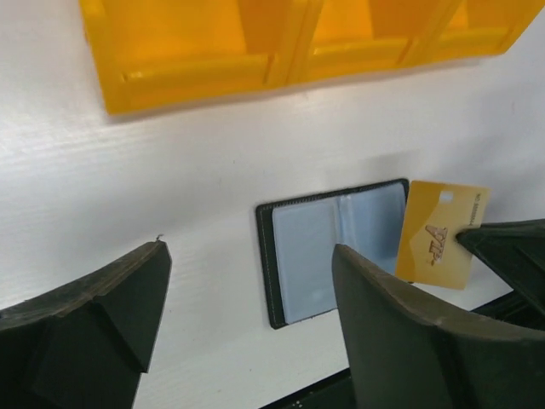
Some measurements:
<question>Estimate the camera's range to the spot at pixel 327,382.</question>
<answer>roughly 0.338 m</answer>
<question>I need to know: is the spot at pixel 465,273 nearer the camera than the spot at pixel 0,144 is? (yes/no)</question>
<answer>no</answer>
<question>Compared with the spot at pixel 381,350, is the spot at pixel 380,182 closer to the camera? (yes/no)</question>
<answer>no</answer>
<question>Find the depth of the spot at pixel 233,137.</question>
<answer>roughly 0.280 m</answer>
